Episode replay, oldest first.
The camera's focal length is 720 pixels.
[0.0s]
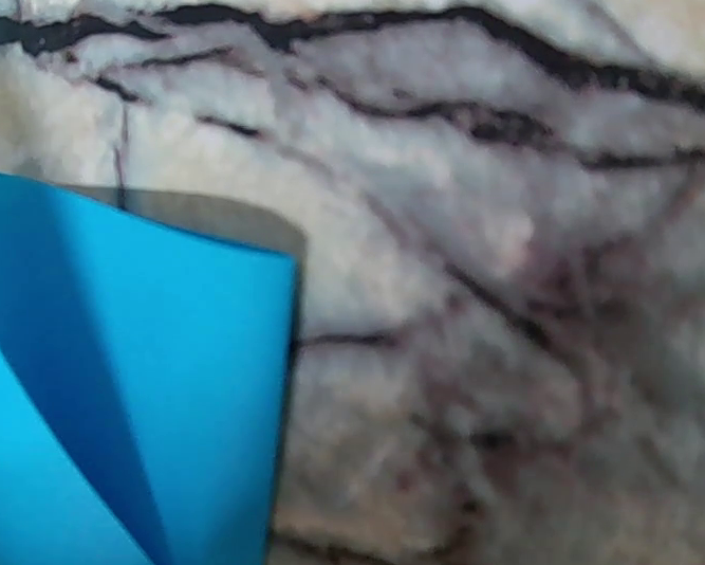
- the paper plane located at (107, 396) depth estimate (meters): 0.092
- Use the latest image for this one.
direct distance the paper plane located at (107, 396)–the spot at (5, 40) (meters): 0.068
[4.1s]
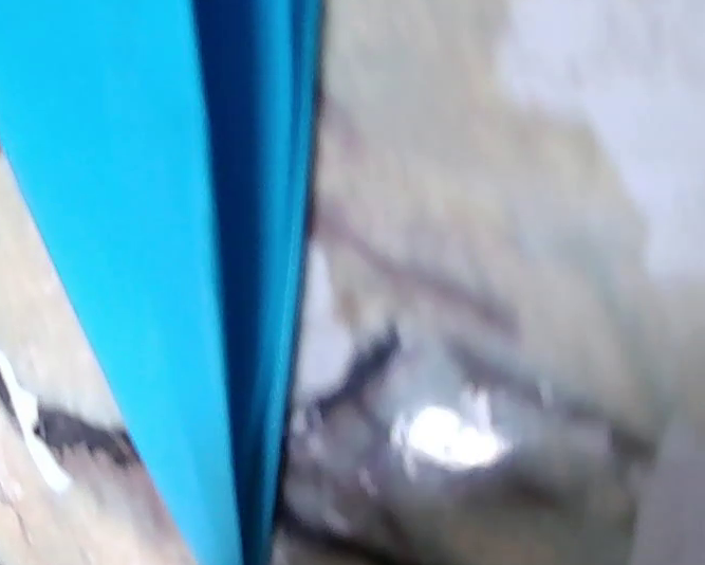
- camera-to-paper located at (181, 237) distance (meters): 0.072
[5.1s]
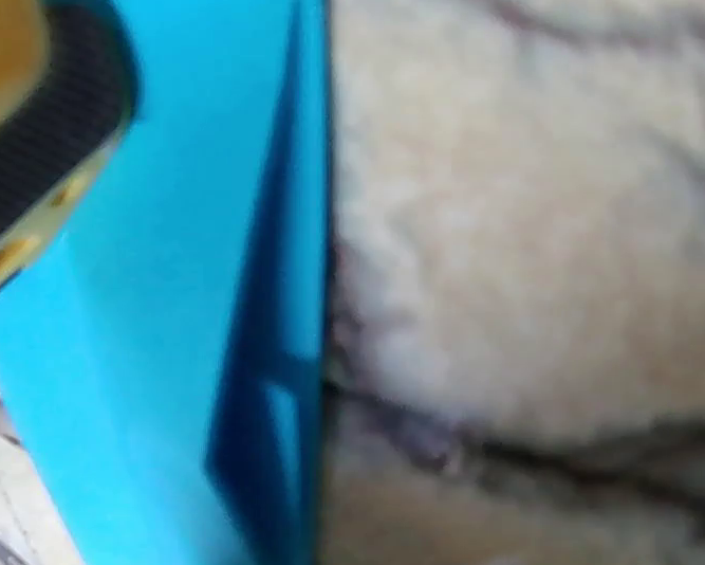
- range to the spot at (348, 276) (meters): 0.062
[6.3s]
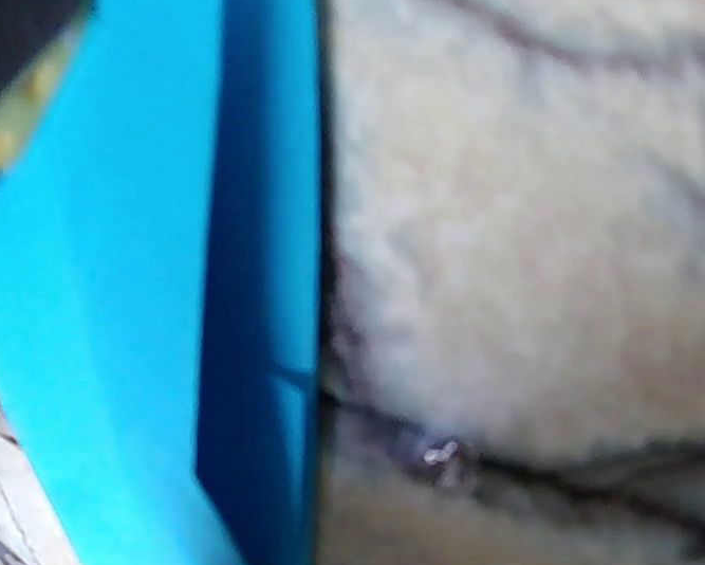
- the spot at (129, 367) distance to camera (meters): 0.084
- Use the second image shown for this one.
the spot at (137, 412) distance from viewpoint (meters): 0.087
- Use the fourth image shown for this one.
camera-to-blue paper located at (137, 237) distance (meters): 0.076
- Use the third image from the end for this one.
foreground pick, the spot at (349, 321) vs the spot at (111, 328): spot at (349, 321)
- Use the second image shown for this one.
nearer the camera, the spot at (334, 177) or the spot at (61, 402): spot at (334, 177)
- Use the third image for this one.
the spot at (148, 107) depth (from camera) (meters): 0.071
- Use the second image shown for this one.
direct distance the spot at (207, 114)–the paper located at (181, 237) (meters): 0.014
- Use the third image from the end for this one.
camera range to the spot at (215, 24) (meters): 0.063
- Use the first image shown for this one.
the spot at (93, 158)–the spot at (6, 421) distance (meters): 0.042
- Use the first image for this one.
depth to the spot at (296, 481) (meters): 0.083
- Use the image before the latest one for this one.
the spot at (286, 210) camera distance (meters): 0.063
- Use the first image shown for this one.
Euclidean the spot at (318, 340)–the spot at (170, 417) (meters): 0.024
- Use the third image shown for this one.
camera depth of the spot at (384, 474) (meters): 0.065
